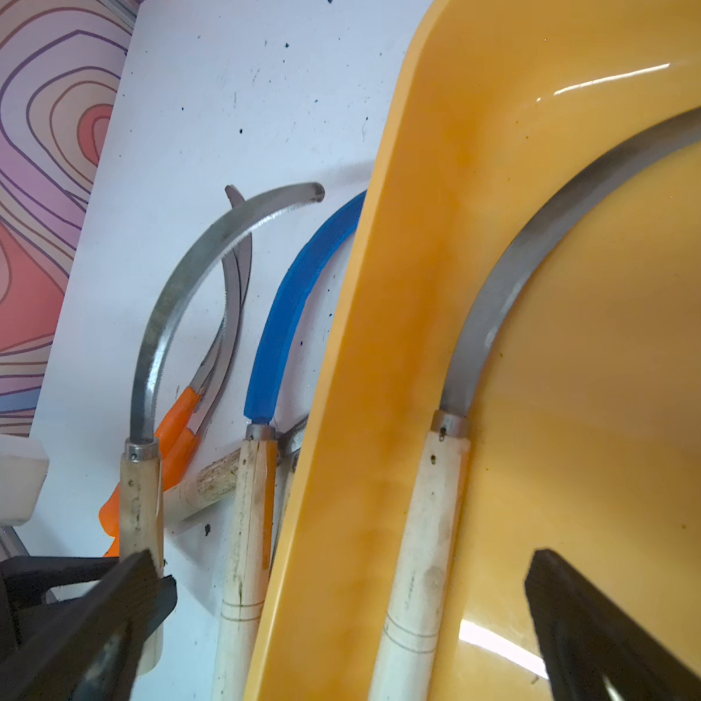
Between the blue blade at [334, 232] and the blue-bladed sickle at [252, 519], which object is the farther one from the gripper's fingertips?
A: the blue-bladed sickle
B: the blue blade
B

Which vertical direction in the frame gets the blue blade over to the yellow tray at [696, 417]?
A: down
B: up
A

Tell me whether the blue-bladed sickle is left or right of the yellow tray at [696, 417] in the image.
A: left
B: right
A

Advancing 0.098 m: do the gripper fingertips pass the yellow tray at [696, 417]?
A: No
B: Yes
B

